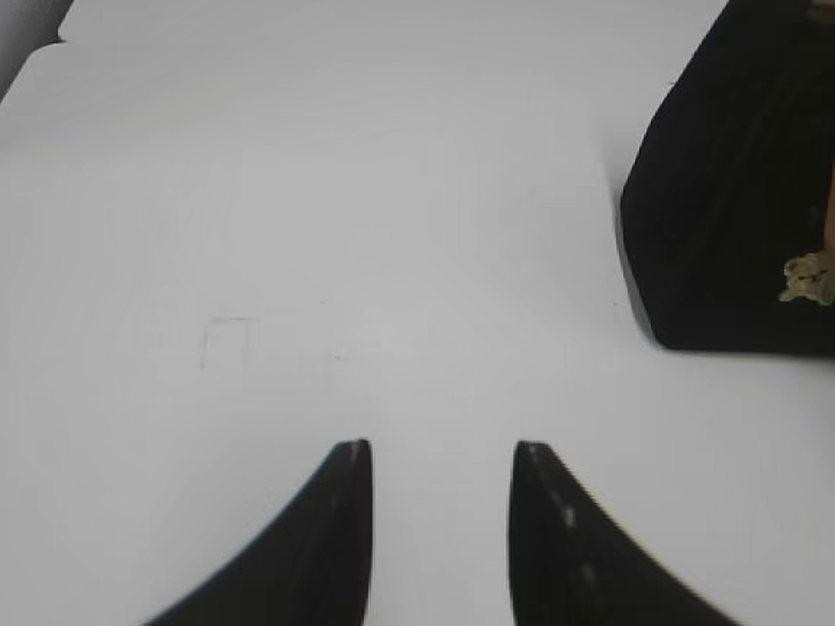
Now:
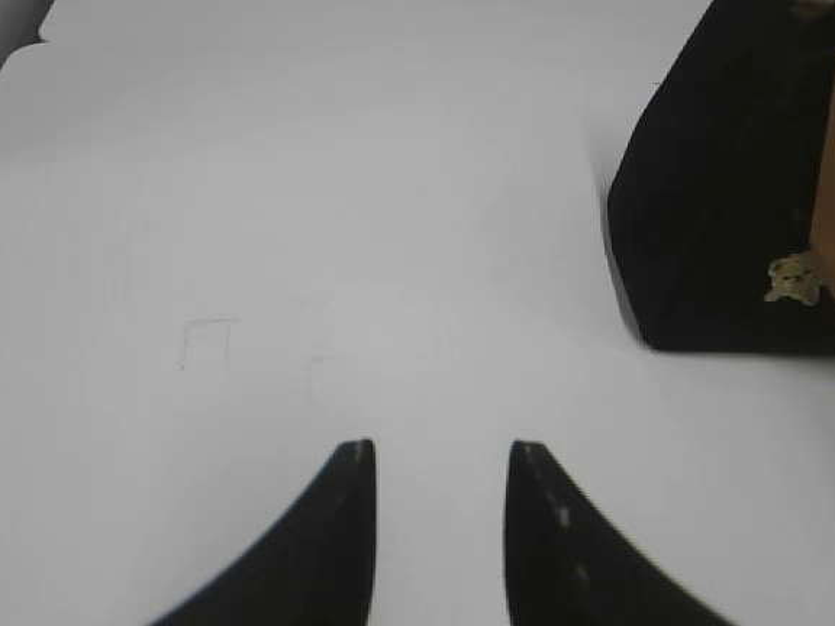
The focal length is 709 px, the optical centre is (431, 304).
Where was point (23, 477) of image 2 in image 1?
[40, 469]
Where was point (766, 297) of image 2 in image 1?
[780, 297]
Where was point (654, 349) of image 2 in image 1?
[666, 349]
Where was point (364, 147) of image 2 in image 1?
[378, 146]
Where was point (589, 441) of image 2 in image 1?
[601, 439]
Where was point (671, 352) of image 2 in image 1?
[684, 351]
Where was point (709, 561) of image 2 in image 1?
[721, 561]
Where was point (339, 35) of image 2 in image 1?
[354, 36]
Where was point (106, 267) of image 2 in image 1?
[123, 263]
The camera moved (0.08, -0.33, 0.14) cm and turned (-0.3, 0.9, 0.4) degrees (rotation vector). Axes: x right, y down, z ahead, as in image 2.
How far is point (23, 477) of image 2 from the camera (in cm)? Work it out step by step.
Same point in image 1: (40, 469)
Lens distortion: small
With the camera's turn undone = (40, 469) rotated by (0.3, -0.9, -0.4) degrees = (27, 469)
Disparity in y = 469 - 477 = -8 px, too small to triangulate
Depth by eye ≈ 32.7 cm
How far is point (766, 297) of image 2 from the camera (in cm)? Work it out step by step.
Same point in image 1: (780, 297)
Lens distortion: small
With the camera's turn undone = (780, 297) rotated by (0.3, -0.9, -0.4) degrees = (766, 291)
Disparity in y = 291 - 297 = -6 px, too small to triangulate
Depth by eye ≈ 39.2 cm
